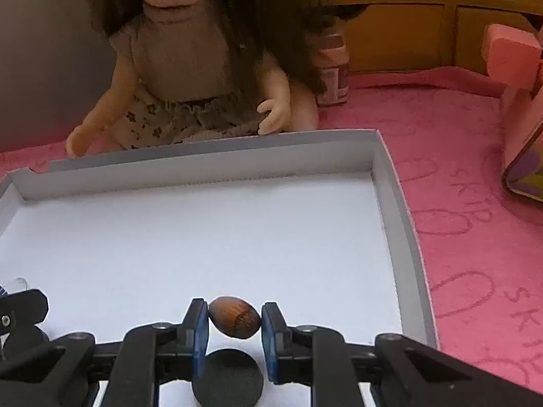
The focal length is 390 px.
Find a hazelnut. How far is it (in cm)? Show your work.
Position in the image: (234, 318)
Endpoints: (216, 298), (253, 335)
Size in the image = sqrt((253 - 216)^2 + (335 - 298)^2) = 52 px
Physical size ≈ 2.0 cm
Depth = focal length * physical size / size in the image = 390 * 2.0 / 52 = 15.0 cm
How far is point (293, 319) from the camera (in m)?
0.191
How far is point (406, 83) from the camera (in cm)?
32.6
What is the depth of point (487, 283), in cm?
17.9
